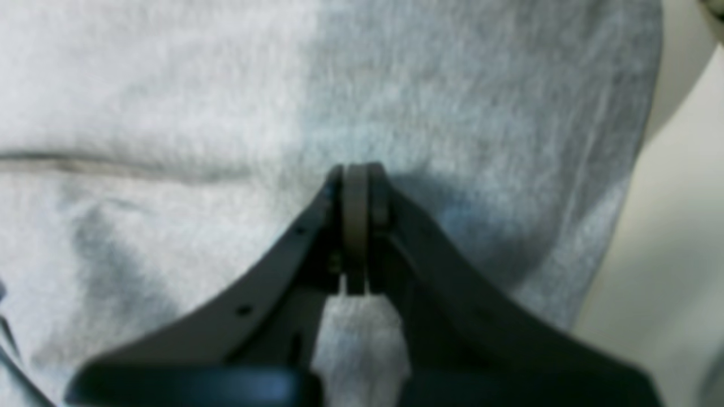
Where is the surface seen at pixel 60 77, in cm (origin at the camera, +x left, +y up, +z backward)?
(13.2, 5.6, -13.4)

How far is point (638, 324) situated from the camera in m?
0.137

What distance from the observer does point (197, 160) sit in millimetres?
135

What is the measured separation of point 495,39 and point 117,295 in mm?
199

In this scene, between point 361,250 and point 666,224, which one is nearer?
point 361,250

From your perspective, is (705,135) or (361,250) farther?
(705,135)

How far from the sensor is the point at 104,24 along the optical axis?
13.4cm

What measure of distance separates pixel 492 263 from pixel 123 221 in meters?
0.163

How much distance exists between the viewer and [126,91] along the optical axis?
13.4 cm

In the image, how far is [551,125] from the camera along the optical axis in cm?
13.5

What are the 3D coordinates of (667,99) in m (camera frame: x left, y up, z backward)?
(-0.135, 0.046, -0.136)

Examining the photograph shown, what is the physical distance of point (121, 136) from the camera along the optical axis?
0.435ft

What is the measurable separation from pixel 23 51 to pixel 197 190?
9.8 cm

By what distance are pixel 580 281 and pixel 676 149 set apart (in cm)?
7.3

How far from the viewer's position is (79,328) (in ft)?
0.437

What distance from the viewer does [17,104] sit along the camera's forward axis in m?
0.133

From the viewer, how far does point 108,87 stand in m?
0.134

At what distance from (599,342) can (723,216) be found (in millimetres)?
80

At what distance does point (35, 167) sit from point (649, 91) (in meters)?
0.276

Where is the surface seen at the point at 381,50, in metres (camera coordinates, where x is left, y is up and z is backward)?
(-0.008, 0.067, -0.135)
